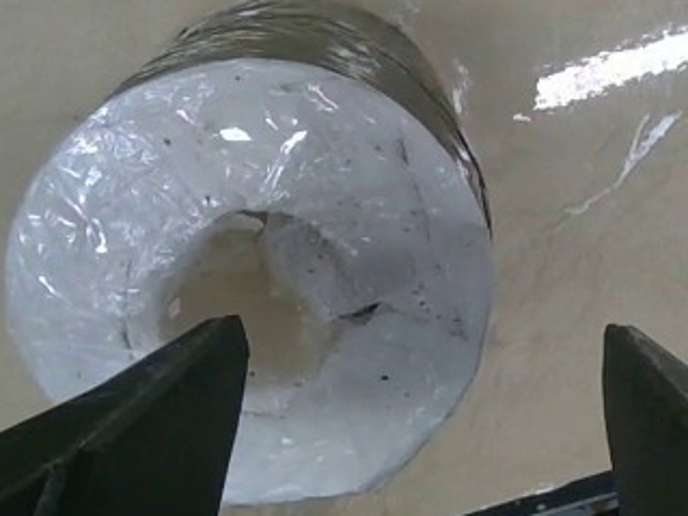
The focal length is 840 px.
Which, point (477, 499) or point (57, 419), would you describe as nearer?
point (57, 419)

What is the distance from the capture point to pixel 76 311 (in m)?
0.174

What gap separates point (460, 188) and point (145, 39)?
137 mm

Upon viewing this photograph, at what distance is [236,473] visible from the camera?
0.189 m

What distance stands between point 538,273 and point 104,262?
0.154 m

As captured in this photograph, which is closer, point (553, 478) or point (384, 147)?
point (384, 147)

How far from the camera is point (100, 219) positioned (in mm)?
166

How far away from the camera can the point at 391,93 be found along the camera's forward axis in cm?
16.4

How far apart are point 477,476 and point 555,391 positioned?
0.045 metres

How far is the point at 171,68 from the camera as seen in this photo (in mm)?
163

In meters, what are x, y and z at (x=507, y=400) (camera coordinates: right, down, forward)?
(0.059, 0.051, 0.299)

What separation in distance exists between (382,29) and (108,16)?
0.085 m

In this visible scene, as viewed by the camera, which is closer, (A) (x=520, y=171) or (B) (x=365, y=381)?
(B) (x=365, y=381)

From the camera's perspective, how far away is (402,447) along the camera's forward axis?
7.25 inches

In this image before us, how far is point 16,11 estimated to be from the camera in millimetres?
260

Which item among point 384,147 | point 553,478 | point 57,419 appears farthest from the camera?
point 553,478

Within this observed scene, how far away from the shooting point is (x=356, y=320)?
0.172 meters

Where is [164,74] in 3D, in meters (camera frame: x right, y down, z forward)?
(-0.032, -0.034, 0.158)

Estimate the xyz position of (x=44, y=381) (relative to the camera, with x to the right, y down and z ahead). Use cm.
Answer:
(-6.0, 2.5, 18.4)

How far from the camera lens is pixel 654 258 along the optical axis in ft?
0.888

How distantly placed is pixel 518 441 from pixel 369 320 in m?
0.156

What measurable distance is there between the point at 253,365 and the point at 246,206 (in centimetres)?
3.5

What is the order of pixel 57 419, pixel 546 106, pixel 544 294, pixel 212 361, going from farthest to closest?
1. pixel 544 294
2. pixel 546 106
3. pixel 212 361
4. pixel 57 419
